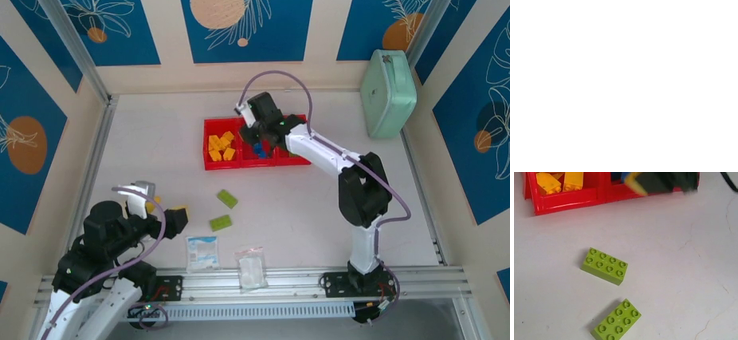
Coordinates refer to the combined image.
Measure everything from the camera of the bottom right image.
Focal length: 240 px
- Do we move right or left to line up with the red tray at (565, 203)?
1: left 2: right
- 1: left
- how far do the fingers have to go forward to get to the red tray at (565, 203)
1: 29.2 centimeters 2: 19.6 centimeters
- 1: 29.2 centimeters
